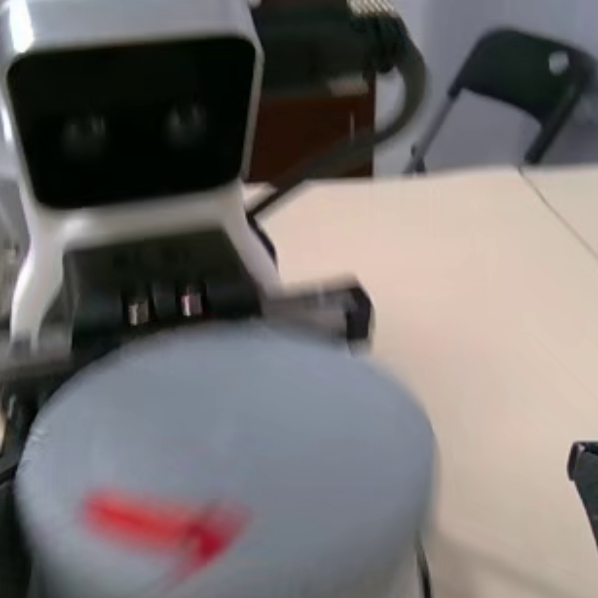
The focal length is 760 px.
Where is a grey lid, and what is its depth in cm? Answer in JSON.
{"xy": [254, 429], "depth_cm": 9.0}
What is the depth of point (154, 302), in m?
0.143
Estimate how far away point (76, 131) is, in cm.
12.8
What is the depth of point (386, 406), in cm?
9.4
